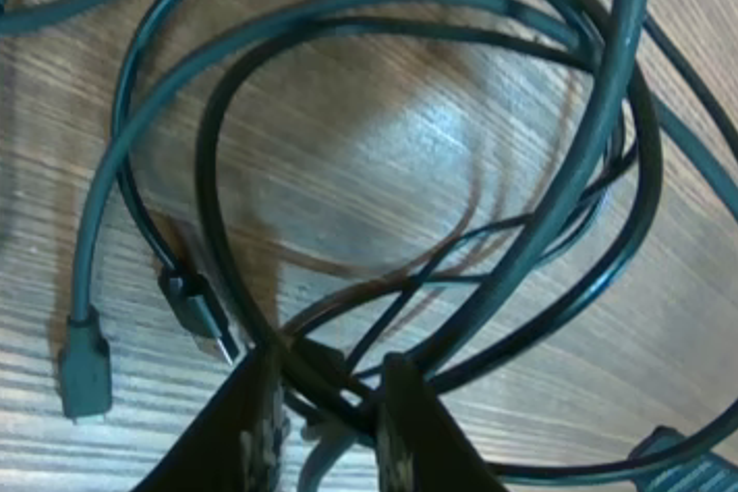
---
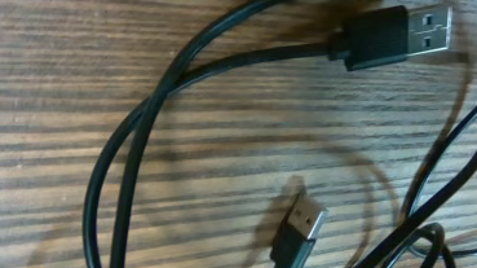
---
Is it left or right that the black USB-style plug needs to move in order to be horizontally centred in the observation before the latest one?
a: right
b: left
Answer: a
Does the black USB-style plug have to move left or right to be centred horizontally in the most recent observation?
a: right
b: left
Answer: b
